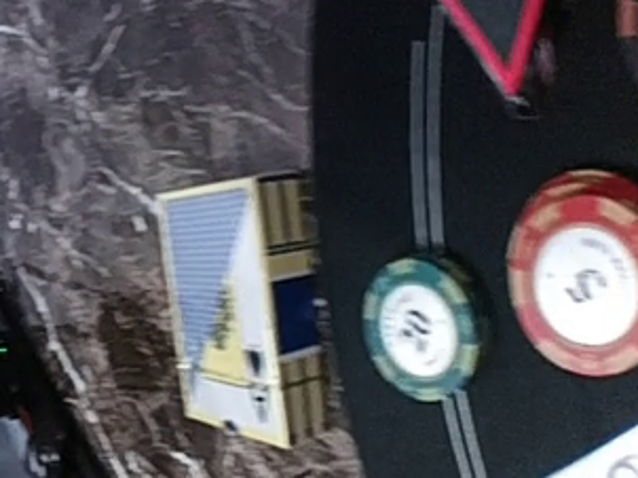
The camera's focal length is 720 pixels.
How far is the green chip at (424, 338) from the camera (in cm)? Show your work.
Actual span ≈ 3.9 cm
Edge pixels: (404, 258), (440, 397)
Span in pixels = √((440 - 404)² + (397 - 258)²) = 144 px
Distance from the camera = focal length · actual span / span in pixels = 720 · 3.9 / 144 = 19.5 cm
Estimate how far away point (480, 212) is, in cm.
17.5
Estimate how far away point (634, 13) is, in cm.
12.6
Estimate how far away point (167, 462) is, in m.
0.348
